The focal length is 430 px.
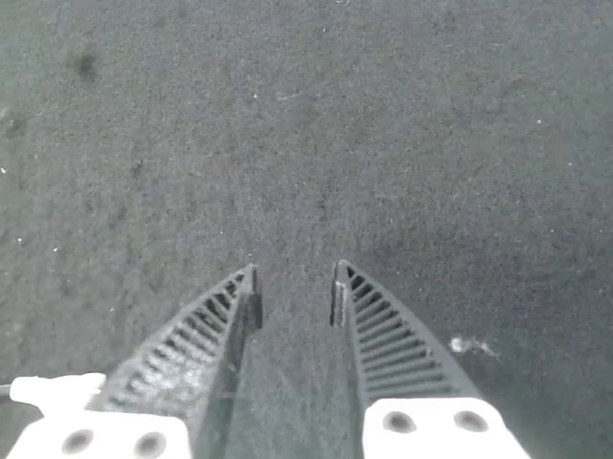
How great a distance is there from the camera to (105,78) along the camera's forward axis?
9.21 inches

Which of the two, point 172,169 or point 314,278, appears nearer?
point 314,278

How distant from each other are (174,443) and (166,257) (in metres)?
0.13

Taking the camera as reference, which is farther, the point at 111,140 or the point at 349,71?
the point at 111,140

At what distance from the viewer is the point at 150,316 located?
185 millimetres

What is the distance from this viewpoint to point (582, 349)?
0.464 feet

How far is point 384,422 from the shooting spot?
7.7 centimetres

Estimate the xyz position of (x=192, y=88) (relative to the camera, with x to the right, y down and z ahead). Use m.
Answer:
(-0.054, -0.067, 0.217)

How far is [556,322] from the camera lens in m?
0.15

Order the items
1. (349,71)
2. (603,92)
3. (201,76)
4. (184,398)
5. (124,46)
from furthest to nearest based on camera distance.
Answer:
(124,46)
(201,76)
(349,71)
(603,92)
(184,398)

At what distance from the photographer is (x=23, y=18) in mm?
268

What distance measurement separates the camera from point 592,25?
6.87 inches

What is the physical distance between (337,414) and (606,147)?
0.14 meters

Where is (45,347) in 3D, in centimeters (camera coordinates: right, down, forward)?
(-11.4, 5.5, 19.4)

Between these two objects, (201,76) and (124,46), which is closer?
(201,76)

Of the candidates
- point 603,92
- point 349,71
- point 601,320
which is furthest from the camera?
point 349,71

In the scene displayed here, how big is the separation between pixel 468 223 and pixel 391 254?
3.1cm

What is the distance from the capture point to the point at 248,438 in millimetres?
161

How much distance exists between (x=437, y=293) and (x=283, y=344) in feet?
0.20

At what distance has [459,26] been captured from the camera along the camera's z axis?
18.9 centimetres

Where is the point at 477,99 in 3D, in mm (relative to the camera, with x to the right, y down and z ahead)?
(71, -50, 177)

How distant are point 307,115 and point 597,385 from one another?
147 millimetres

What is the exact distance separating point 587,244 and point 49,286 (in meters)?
0.22
